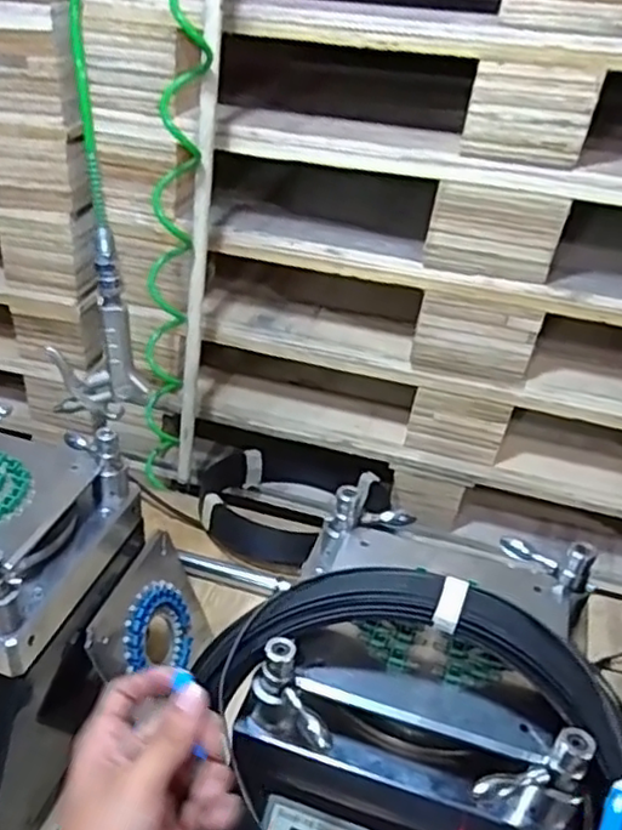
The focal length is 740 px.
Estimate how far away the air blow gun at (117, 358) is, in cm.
68.4
